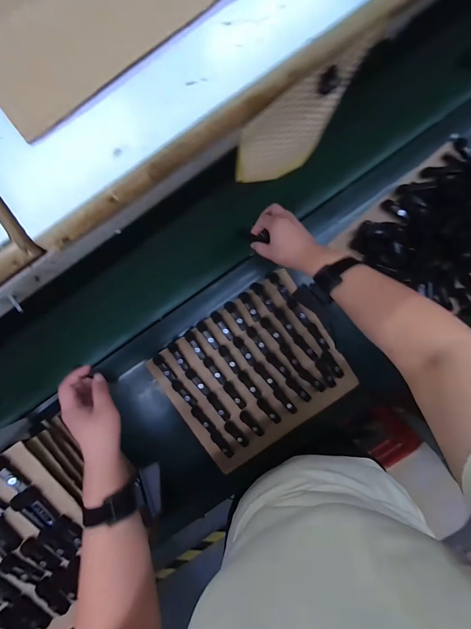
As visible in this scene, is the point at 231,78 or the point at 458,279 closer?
the point at 231,78

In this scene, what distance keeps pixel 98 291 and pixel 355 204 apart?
1.900 ft

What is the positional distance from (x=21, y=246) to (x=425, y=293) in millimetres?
654

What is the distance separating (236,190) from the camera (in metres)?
0.548

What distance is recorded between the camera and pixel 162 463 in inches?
23.68

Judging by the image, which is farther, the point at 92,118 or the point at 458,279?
the point at 458,279

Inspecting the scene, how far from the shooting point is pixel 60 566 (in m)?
0.424

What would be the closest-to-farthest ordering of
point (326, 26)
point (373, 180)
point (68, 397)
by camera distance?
point (326, 26)
point (68, 397)
point (373, 180)

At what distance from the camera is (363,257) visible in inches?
22.16

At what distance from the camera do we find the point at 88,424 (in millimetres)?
361

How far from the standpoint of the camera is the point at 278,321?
55.4cm

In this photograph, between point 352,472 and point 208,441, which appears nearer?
point 352,472

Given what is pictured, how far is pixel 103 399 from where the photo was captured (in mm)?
382

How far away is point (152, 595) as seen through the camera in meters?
0.338

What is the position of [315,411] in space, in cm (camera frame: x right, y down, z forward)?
(16.8, 20.4, 56.3)

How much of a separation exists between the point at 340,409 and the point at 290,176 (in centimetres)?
63.6

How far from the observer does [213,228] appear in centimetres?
56.1

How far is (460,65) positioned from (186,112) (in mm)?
736

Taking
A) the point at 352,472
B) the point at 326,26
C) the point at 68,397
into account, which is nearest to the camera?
the point at 326,26

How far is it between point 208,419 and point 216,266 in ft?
1.066

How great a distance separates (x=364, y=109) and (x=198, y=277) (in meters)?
0.539

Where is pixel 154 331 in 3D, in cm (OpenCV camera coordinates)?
(-19.8, 4.1, 65.6)

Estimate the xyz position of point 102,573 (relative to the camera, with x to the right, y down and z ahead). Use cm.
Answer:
(-16.0, 31.2, 32.4)
